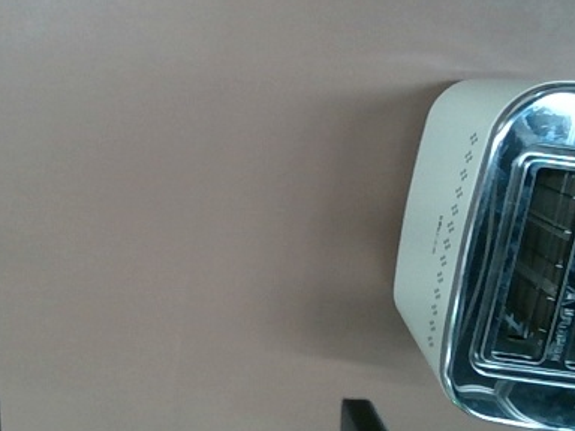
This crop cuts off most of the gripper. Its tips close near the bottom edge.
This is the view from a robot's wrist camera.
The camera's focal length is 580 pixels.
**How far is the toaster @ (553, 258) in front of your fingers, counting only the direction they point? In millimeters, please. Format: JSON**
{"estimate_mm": 240}

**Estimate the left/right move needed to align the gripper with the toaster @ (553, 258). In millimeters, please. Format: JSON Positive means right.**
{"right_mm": 253}

